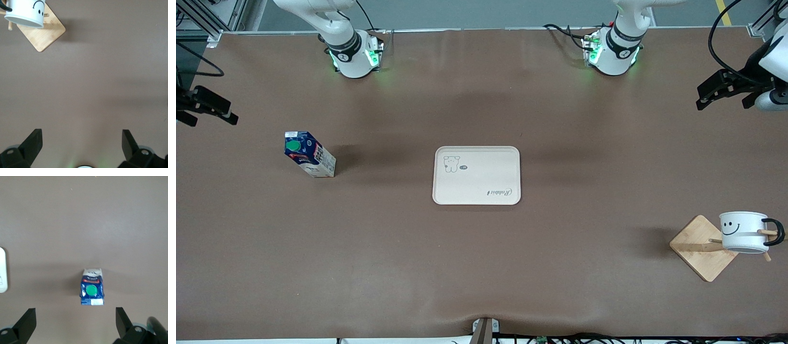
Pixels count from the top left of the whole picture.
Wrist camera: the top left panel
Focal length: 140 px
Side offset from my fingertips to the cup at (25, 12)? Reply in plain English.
14.7 cm left, more or less.

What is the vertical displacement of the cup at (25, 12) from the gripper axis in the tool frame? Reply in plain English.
Move 22.4 cm up.

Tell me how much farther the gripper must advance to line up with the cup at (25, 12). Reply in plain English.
Close to 17.8 cm.

